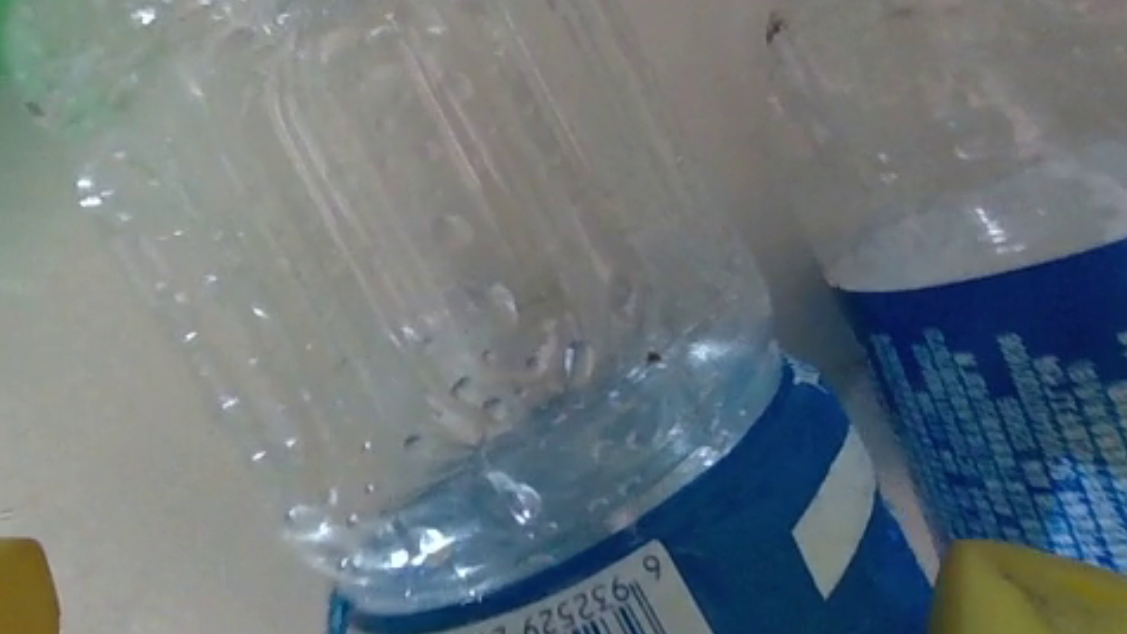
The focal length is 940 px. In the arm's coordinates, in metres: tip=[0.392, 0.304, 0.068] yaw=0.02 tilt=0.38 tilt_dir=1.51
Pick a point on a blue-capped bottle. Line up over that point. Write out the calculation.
Blue-capped bottle: at (1009, 22)
Going straight down, the gripper lands at: (493, 587)
Offset right in the picture ~ 0.054 m
Offset up in the picture ~ 0.057 m
Picture right, in the arm's axes = (cos(yaw), sin(yaw)) = (cos(0.02), sin(0.02)) = (1.000, 0.020)
Picture up, in the arm's axes = (-sin(yaw), cos(yaw)) = (-0.020, 1.000)
Move = offset right * picture right + offset up * picture up = 0.054 * (1.000, 0.020) + 0.057 * (-0.020, 1.000) = (0.053, 0.058) m
Goal = tip + move = (0.392, 0.304) + (0.053, 0.058) = (0.445, 0.362) m
Length of the move = sqrt(0.053**2 + 0.058**2) = 0.079 m
Lined up already (within 0.02 m)? 0.079 >= 0.02, so no
